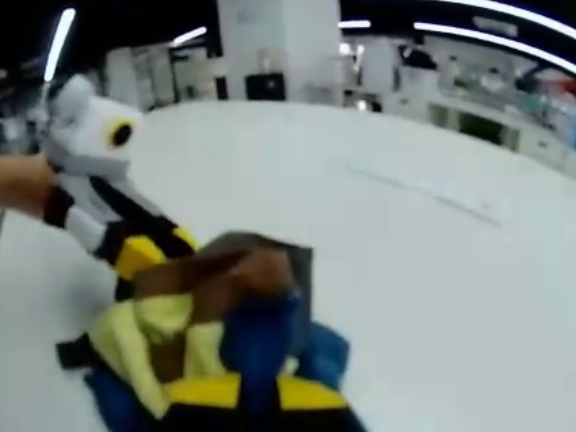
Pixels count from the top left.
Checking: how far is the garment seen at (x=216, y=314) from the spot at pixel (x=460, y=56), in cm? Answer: 696.9 cm
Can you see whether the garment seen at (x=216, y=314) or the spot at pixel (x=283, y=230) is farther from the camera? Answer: the spot at pixel (x=283, y=230)
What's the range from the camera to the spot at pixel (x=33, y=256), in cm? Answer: 28.1 cm
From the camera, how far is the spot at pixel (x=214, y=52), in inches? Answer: 116.9 in
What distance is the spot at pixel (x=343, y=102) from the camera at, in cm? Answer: 311.6 cm
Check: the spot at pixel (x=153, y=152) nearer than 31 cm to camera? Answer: no
